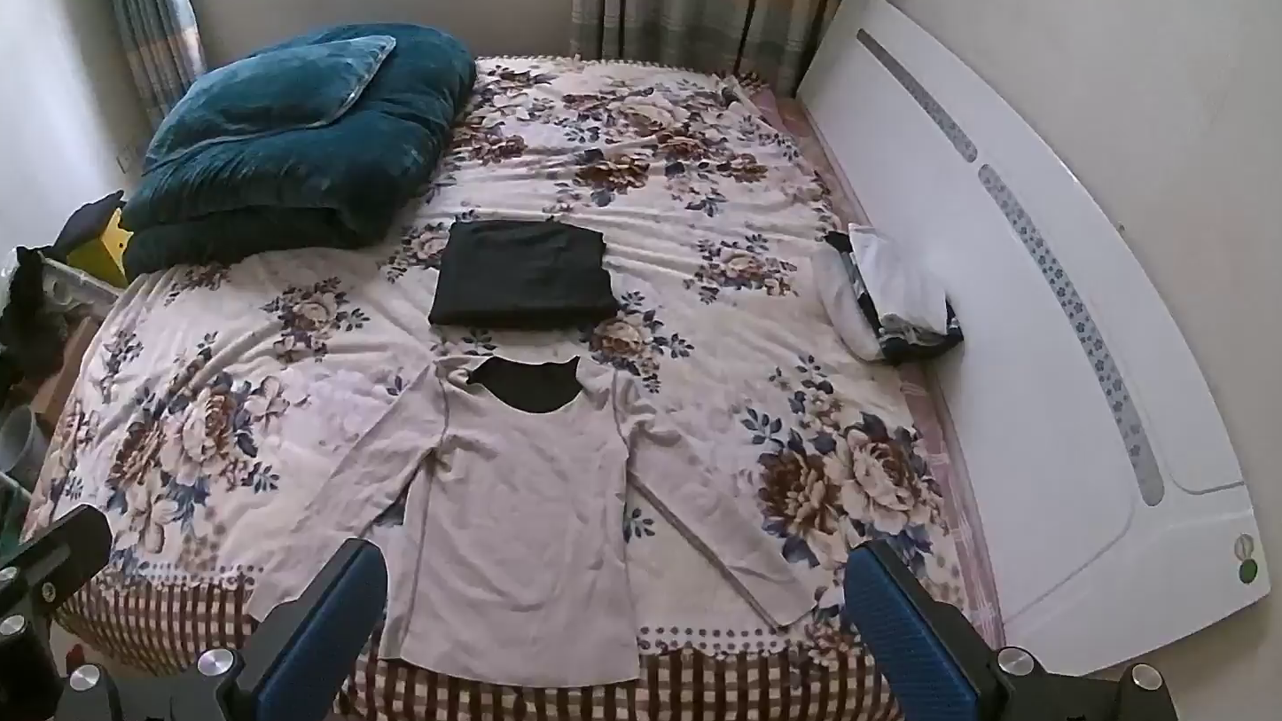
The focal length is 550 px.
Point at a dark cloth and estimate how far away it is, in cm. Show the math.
Location: (504, 273)
Opposite edges: (439, 274), (607, 274)
Size in the image = 607 - 439 = 168 px
Actual size ≈ 30.8 cm
Distance from the camera = focal length * actual size / size in the image = 550 * 30.8 / 168 = 100.8 cm
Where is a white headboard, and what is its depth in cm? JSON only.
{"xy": [1051, 346], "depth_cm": 67.3}
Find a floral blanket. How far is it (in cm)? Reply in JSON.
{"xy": [222, 386], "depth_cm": 80.0}
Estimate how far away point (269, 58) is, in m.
1.005
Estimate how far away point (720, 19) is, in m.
1.504
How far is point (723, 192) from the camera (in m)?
1.162
